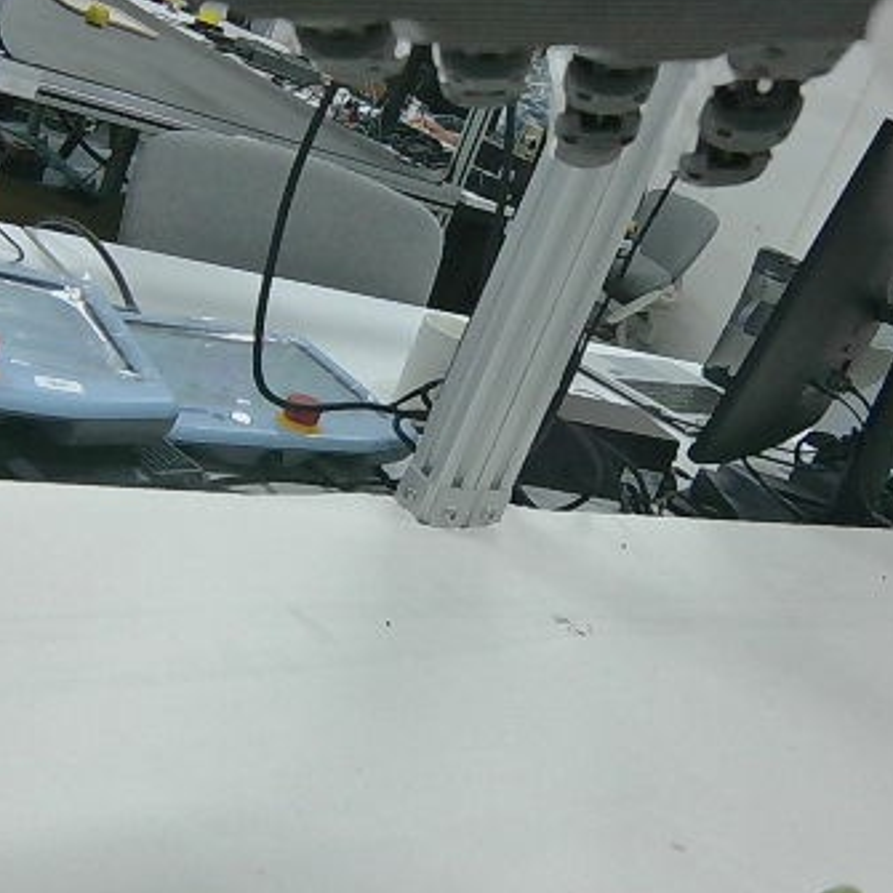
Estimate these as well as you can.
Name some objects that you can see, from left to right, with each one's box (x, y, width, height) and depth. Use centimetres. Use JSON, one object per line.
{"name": "gray chair", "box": [120, 131, 323, 173], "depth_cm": 147.2}
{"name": "red emergency stop button", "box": [280, 395, 43, 40], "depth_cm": 91.4}

